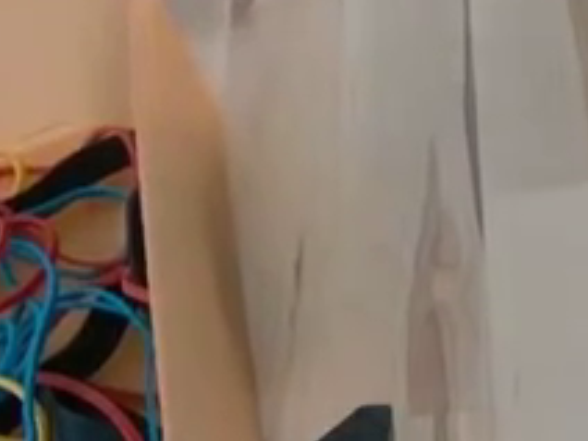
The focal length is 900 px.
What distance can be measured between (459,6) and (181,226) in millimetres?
126

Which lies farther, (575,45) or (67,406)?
(575,45)

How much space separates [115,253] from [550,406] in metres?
0.14

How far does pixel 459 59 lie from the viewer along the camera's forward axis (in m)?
0.28

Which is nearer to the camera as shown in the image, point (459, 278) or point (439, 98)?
point (459, 278)

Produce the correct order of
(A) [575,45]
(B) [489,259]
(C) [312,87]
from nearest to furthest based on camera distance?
(B) [489,259] → (A) [575,45] → (C) [312,87]

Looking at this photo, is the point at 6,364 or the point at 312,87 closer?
the point at 6,364

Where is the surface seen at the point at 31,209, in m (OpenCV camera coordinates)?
(-0.081, -0.003, 0.301)

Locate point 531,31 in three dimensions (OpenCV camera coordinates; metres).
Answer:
(0.074, -0.059, 0.277)

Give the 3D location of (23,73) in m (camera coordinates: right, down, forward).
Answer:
(-0.084, -0.046, 0.309)

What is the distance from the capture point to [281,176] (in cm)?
28.4

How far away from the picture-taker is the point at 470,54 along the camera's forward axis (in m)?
0.28

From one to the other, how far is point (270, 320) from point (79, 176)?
0.09 meters

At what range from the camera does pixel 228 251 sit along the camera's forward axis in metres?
0.27

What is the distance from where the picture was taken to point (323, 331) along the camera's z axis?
249 mm

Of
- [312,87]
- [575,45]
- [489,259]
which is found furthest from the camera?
[312,87]

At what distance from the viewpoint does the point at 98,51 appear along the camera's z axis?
30.3 cm

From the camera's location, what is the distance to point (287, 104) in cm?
30.0

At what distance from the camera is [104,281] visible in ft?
0.89

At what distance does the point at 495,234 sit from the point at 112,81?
0.14 metres

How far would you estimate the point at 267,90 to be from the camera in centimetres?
30.6

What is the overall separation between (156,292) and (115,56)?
12.7 centimetres

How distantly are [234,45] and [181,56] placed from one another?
1.69 inches
